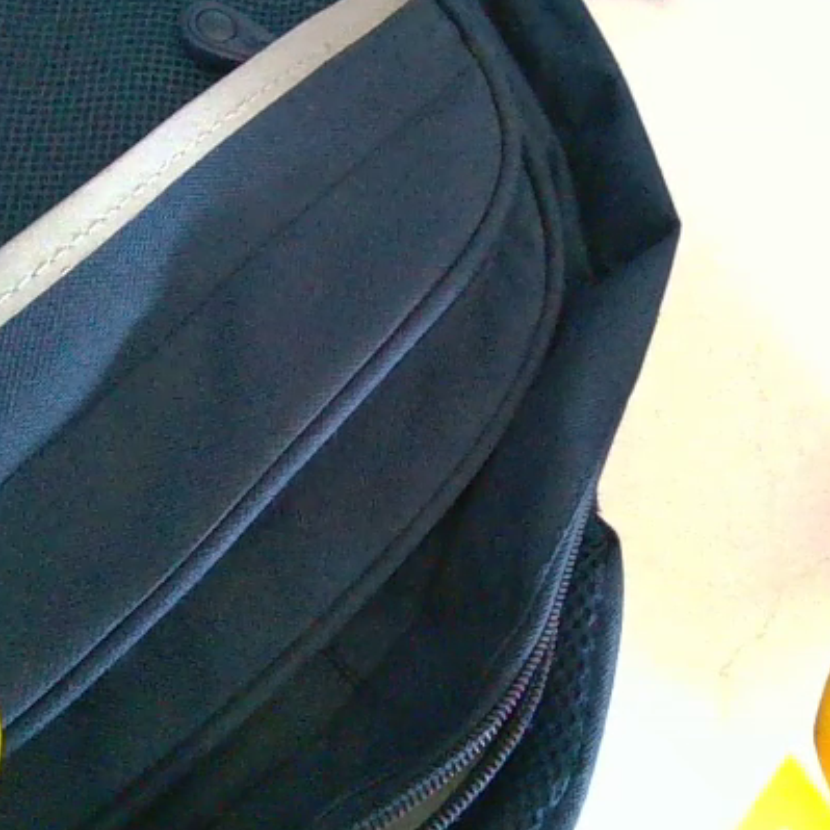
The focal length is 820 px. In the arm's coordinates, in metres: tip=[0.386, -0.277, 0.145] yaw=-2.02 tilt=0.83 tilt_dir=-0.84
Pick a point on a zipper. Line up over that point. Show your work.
Zipper: pixel (483, 754)
Going straight down, the gripper lands at: (263, 686)
Gap right in the picture: about 0.041 m
Gap up in the picture: about -0.013 m
Picture right, in the arm's axes = (cos(yaw), sin(yaw)) = (cos(-2.02), sin(-2.02)) = (-0.434, -0.901)
Picture up, in the arm's axes = (-sin(yaw), cos(yaw)) = (0.901, -0.434)
Move = gap right * picture right + gap up * picture up = 0.041 * (-0.434, -0.901) + (-0.013) * (0.901, -0.434) = (-0.030, -0.031) m
Target = tip + move = (0.386, -0.277) + (-0.030, -0.031) = (0.356, -0.308) m
Length of the move = sqrt((-0.030)^2 + (-0.031)^2) = 0.043 m
Lined up before moving (within 0.02 m)? 0.043 >= 0.02, so no
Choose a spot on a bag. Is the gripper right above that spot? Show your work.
Bag: pixel (196, 261)
Going straight down, the gripper lands at: (263, 686)
Gap right in the picture: about -0.019 m
Gap up in the picture: about 0.077 m
Picture right, in the arm's axes = (cos(yaw), sin(yaw)) = (cos(-2.02), sin(-2.02)) = (-0.434, -0.901)
Picture up, in the arm's axes = (-sin(yaw), cos(yaw)) = (0.901, -0.434)
Move = gap right * picture right + gap up * picture up = -0.019 * (-0.434, -0.901) + 0.077 * (0.901, -0.434) = (0.078, -0.016) m
Target = tip + move = (0.386, -0.277) + (0.078, -0.016) = (0.464, -0.293) m
Length of the move = sqrt(0.078^2 + (-0.016)^2) = 0.080 m
Lined up (within 0.02 m)? 0.080 >= 0.02, so no
